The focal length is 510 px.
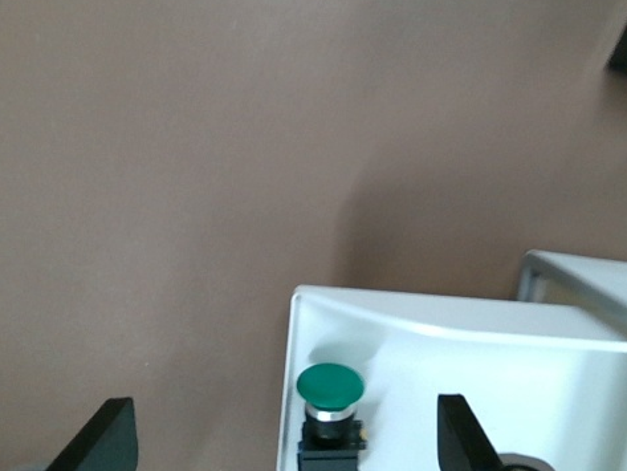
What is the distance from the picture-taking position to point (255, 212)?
0.369m

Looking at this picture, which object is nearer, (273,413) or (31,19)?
(31,19)

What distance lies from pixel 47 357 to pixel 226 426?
0.480 ft

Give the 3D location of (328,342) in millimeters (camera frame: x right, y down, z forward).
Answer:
(9, 63, 307)

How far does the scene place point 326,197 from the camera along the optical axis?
367 millimetres

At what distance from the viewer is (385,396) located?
31.9 centimetres

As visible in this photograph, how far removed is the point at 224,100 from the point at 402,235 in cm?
15.9

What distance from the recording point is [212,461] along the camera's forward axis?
1.375ft

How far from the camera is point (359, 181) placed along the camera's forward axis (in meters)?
0.365

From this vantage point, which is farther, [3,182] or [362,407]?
[3,182]

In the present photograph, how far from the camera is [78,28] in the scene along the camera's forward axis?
0.333 m

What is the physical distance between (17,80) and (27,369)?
0.701 feet

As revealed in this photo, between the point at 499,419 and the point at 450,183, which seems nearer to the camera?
the point at 499,419

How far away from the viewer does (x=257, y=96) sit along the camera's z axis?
1.141ft

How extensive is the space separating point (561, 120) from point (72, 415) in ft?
1.408

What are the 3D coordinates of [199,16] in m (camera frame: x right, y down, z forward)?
(-0.075, -0.144, 0.333)

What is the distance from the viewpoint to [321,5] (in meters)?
0.334

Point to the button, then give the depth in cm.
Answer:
[329,435], 28.9 cm
